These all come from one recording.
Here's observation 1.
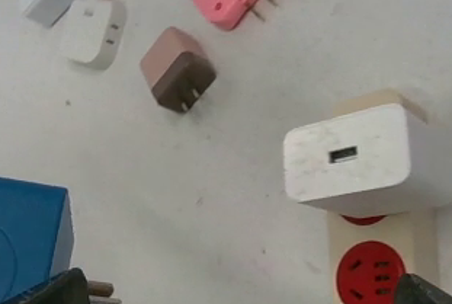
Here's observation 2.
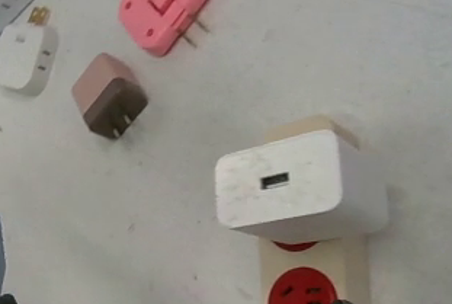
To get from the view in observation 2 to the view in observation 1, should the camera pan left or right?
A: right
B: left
B: left
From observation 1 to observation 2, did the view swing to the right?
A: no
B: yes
B: yes
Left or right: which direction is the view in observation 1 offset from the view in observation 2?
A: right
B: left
B: left
